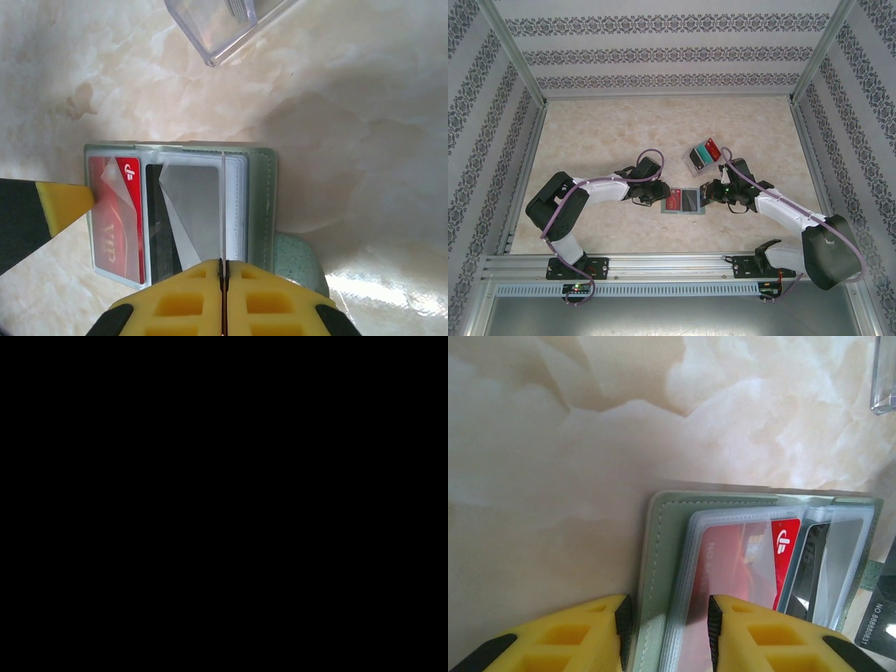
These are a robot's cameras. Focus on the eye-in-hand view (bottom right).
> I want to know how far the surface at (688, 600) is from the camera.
9.6 cm
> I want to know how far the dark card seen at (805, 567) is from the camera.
13.3 cm
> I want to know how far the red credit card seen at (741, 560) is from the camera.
10.4 cm
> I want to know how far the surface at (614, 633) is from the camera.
7.3 cm
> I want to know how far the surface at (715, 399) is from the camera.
8.7 cm
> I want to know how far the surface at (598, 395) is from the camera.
6.9 cm
